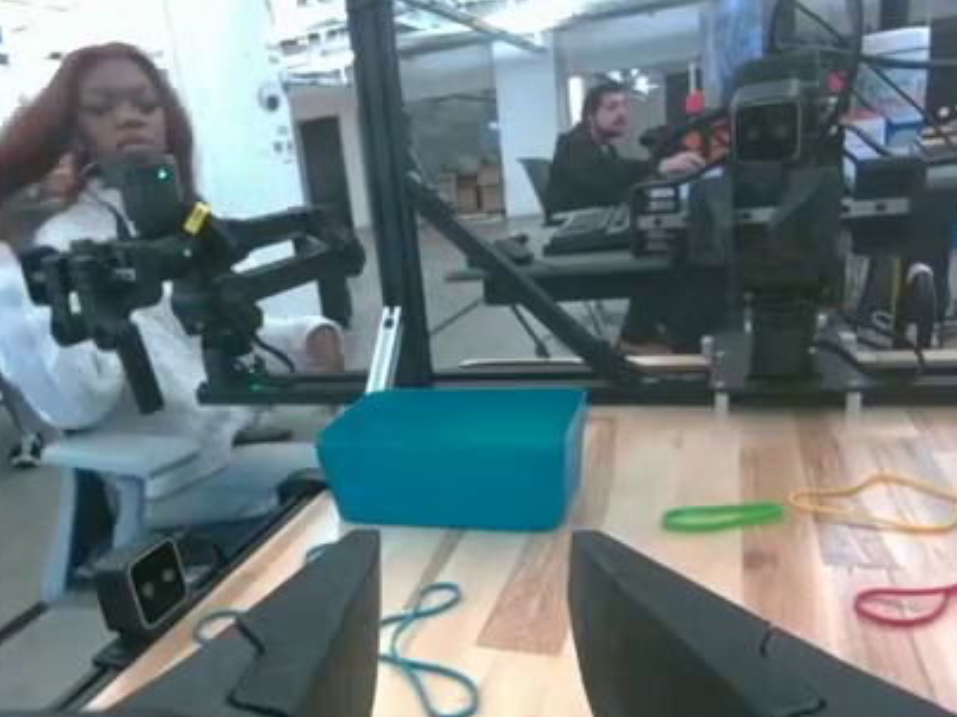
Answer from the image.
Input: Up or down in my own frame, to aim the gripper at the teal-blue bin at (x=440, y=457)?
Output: down
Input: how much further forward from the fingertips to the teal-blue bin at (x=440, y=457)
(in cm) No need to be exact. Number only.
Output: 39
